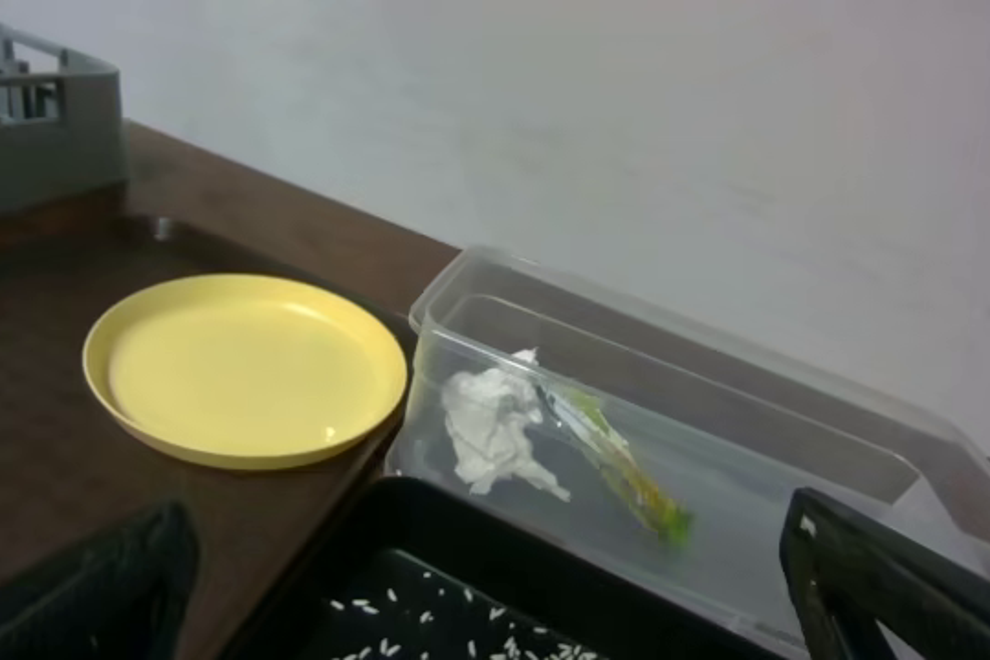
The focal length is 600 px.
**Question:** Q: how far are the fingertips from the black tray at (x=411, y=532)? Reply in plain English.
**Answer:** Right now, the black tray at (x=411, y=532) is 20.7 cm from the gripper tips.

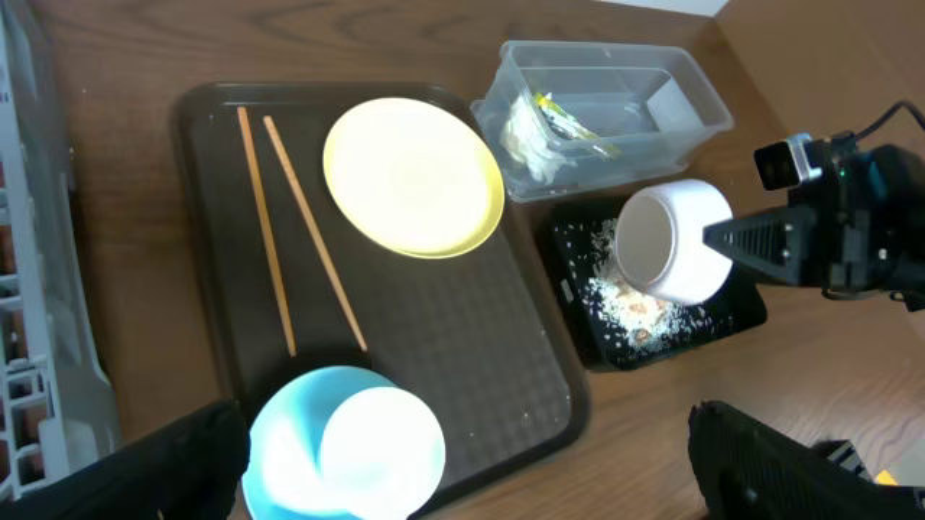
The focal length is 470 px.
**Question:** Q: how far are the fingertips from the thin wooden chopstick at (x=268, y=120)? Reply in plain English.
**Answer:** Right now, the thin wooden chopstick at (x=268, y=120) is 42.6 cm from the gripper tips.

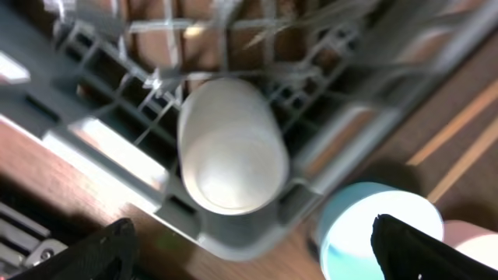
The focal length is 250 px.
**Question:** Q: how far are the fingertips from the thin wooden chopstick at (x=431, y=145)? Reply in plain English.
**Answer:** Right now, the thin wooden chopstick at (x=431, y=145) is 26.0 cm from the gripper tips.

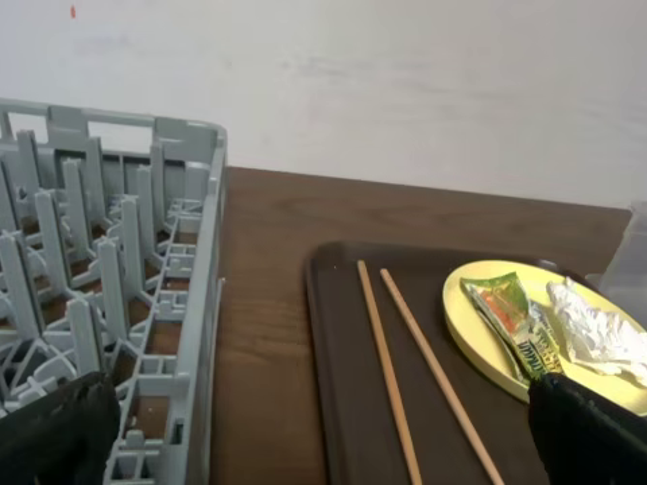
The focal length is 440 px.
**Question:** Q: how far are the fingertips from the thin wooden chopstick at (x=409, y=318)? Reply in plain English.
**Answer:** Right now, the thin wooden chopstick at (x=409, y=318) is 28.8 cm from the gripper tips.

